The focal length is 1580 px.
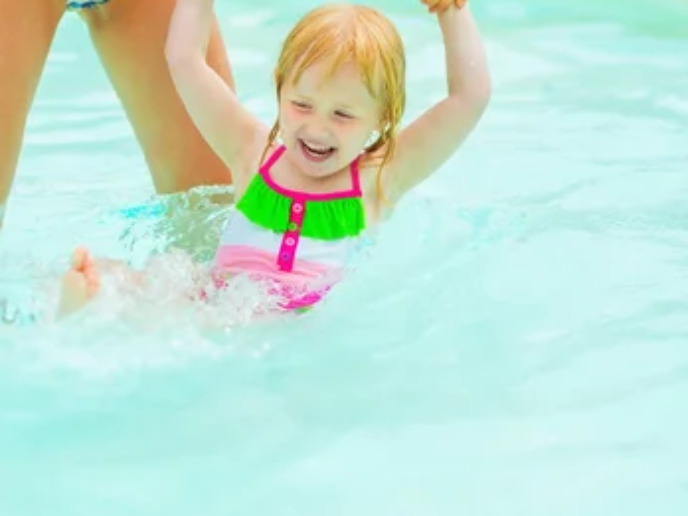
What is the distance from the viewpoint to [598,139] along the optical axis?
423 cm

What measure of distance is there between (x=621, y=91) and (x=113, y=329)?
2546 millimetres

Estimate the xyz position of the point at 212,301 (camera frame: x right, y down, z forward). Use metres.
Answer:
(-0.23, 0.08, 2.73)

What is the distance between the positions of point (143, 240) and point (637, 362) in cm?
107

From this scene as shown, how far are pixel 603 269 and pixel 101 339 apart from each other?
1.12 meters

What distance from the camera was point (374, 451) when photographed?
241cm

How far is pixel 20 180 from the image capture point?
3.88 meters

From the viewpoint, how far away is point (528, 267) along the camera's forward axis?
3.23 m

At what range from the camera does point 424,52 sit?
5179mm

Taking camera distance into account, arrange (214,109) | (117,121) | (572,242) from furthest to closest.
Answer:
(117,121)
(572,242)
(214,109)

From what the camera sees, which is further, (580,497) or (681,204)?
(681,204)

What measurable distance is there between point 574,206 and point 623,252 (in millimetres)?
350

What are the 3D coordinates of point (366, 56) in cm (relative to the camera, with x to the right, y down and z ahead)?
(4, -33, 261)

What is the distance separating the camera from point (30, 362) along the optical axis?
101 inches

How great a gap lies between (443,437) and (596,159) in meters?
1.73

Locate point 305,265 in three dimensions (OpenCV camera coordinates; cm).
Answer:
(-7, 1, 278)

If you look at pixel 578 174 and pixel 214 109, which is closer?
pixel 214 109

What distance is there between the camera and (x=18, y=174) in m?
3.93

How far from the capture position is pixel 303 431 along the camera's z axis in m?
2.47

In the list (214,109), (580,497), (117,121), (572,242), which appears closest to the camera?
(580,497)

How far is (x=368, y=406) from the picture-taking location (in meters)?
2.56

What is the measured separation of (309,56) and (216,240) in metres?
0.61
